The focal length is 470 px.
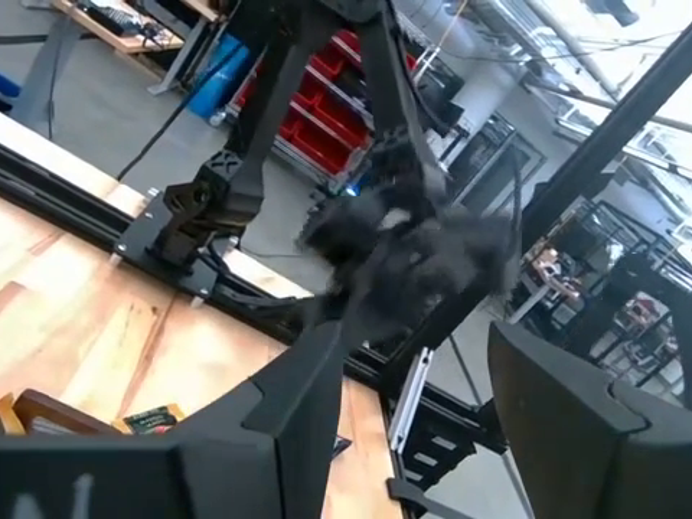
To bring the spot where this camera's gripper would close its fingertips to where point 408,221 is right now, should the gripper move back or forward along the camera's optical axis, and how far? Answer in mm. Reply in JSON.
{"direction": "forward", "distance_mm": 317}

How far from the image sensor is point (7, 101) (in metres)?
2.00

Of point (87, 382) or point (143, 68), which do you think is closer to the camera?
point (87, 382)

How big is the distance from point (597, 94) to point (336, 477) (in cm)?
492.8

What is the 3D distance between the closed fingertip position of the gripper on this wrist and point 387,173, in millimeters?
353

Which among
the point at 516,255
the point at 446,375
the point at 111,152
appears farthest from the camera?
the point at 446,375

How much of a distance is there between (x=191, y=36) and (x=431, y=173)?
397.1cm

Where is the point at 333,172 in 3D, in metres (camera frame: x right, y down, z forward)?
(-0.107, -0.819, 4.417)

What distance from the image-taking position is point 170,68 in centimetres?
390.6

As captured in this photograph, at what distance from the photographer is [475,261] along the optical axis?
0.41 metres

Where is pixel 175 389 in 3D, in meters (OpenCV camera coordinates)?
(-0.171, 0.132, 0.479)

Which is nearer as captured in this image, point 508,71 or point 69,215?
point 69,215

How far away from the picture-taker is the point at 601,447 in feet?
0.19

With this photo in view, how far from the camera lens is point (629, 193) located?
4.40 m

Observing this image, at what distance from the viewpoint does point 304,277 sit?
2.97m

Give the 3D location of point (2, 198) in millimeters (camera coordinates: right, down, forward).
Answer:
(-383, -68, 543)

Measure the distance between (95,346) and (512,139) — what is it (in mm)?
4813

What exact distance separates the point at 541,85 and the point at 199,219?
4.79m

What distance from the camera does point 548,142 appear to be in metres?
4.66

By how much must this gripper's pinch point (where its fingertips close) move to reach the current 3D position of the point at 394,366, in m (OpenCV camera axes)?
(0.057, 0.144, 0.599)

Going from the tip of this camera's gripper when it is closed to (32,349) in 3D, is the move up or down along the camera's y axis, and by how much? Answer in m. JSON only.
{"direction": "down", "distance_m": 0.058}

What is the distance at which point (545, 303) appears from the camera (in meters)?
4.79

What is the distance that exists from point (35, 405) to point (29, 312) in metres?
0.17

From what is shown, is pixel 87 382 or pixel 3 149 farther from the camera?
pixel 3 149

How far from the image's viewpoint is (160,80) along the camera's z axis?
12.954 ft

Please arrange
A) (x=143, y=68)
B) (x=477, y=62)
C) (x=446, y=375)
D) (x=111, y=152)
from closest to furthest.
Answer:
(x=111, y=152) → (x=446, y=375) → (x=143, y=68) → (x=477, y=62)

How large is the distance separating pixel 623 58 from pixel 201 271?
4404mm
